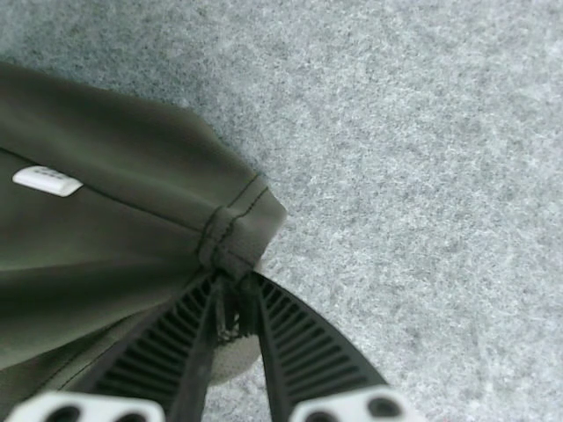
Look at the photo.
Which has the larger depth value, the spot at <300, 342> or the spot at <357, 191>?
It would be the spot at <357, 191>.
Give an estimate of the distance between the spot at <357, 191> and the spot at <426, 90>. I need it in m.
~0.052 metres
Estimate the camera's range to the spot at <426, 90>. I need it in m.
About 0.171 metres.
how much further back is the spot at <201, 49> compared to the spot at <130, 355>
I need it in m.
Close to 0.082 metres.
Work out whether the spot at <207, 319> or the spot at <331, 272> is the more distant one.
the spot at <331, 272>
